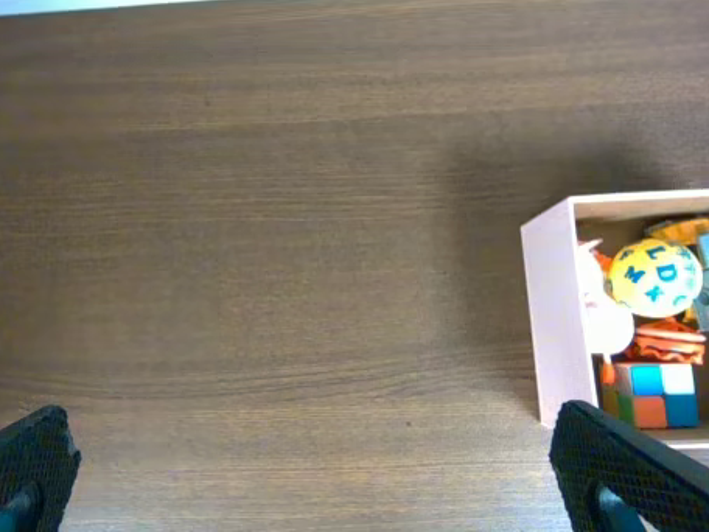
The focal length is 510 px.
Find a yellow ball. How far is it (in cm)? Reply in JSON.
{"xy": [656, 274], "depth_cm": 39.6}
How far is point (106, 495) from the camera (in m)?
0.461
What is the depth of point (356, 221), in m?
0.499
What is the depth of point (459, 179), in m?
0.502
